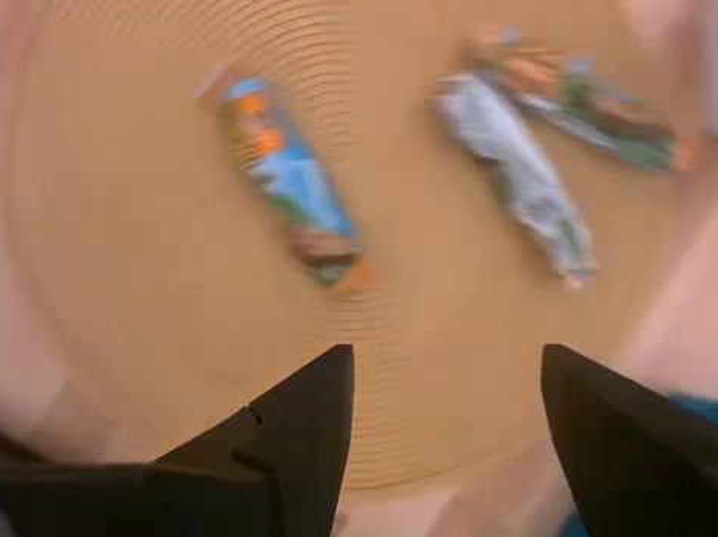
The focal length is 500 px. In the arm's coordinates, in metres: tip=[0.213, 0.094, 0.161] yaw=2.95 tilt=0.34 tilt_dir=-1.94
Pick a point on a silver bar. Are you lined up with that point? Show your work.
Silver bar: pixel (513, 161)
Spot straight below the gripper: (401, 303)
Error right in the picture ≈ 0.056 m
Error up in the picture ≈ 0.075 m
Picture right, in the arm's axes = (cos(yaw), sin(yaw)) = (cos(2.95), sin(2.95)) = (-0.982, 0.190)
Picture up, in the arm's axes = (-sin(yaw), cos(yaw)) = (-0.190, -0.982)
Move = error right * picture right + error up * picture up = 0.056 * (-0.982, 0.190) + 0.075 * (-0.190, -0.982) = (-0.069, -0.063) m
Target = tip + move = (0.213, 0.094) + (-0.069, -0.063) = (0.144, 0.031) m
Distance to move = sqrt((-0.069)^2 + (-0.063)^2) = 0.093 m
Lined up (within 0.02 m)? 0.093 >= 0.02, so no
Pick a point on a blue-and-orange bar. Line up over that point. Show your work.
Blue-and-orange bar: pixel (293, 182)
Spot straight below the gripper: (401, 303)
Error right in the picture ≈ -0.057 m
Error up in the picture ≈ 0.062 m
Picture right, in the arm's axes = (cos(yaw), sin(yaw)) = (cos(2.95), sin(2.95)) = (-0.982, 0.190)
Picture up, in the arm's axes = (-sin(yaw), cos(yaw)) = (-0.190, -0.982)
Move = error right * picture right + error up * picture up = -0.057 * (-0.982, 0.190) + 0.062 * (-0.190, -0.982) = (0.044, -0.072) m
Target = tip + move = (0.213, 0.094) + (0.044, -0.072) = (0.257, 0.022) m
Distance to move = sqrt(0.044^2 + (-0.072)^2) = 0.084 m
Lined up already (within 0.02 m)? 0.084 >= 0.02, so no
